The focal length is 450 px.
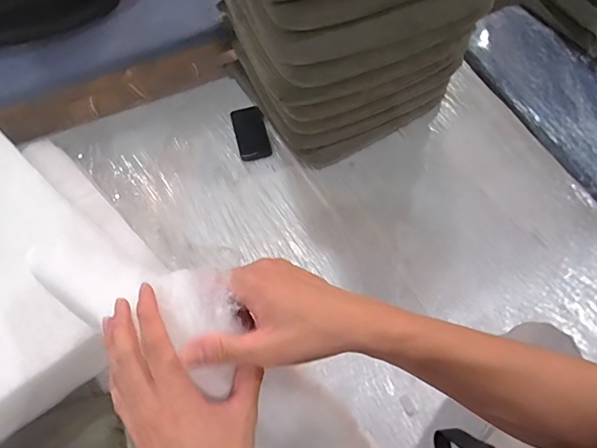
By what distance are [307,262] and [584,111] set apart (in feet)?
2.644

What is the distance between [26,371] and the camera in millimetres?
710

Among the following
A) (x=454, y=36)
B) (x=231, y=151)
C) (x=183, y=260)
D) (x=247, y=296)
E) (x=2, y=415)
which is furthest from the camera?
(x=231, y=151)

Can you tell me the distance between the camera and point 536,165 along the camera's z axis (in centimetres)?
109.0

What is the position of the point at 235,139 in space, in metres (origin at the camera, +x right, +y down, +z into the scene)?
(-0.164, -0.218, 1.162)

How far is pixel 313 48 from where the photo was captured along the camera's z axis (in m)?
0.778

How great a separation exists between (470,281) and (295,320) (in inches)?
28.83

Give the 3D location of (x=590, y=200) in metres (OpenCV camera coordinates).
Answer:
(0.666, -0.054, 1.026)

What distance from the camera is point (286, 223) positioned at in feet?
3.446

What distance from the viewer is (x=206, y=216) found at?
1051mm

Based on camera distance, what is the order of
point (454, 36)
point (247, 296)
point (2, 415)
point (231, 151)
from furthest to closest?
point (231, 151) → point (454, 36) → point (2, 415) → point (247, 296)

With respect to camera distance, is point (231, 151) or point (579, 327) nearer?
point (579, 327)

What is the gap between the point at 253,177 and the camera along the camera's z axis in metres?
1.111

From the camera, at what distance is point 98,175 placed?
3.607ft

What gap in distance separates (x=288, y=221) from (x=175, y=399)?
29.19 inches

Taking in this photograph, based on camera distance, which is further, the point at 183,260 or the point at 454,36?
the point at 183,260

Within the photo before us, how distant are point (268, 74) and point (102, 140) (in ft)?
1.736

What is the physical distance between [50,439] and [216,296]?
730 millimetres

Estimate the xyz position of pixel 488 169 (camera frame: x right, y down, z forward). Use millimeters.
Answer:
(456, -131, 1080)

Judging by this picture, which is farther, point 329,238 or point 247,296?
point 329,238

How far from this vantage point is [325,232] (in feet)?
3.390

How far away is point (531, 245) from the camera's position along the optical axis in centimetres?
99.0

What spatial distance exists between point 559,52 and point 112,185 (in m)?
1.232
